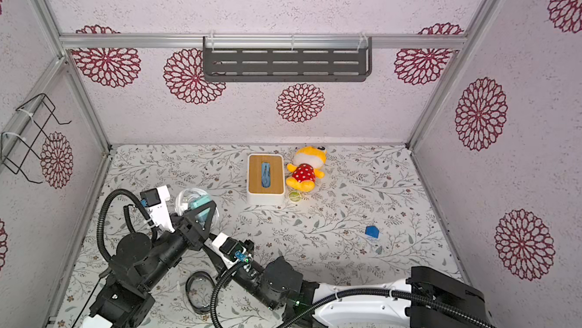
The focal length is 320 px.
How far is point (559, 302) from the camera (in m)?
0.70
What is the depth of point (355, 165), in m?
1.19
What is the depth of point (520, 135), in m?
0.80
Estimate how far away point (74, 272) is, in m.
0.93
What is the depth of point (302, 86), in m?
1.09
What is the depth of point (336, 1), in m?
0.88
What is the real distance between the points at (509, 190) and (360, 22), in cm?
60.0
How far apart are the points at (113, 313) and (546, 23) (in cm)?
107.5
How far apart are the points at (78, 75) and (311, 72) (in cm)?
73.0
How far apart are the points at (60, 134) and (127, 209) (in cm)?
53.0
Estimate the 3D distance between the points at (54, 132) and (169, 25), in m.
0.46
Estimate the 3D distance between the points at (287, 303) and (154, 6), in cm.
82.1
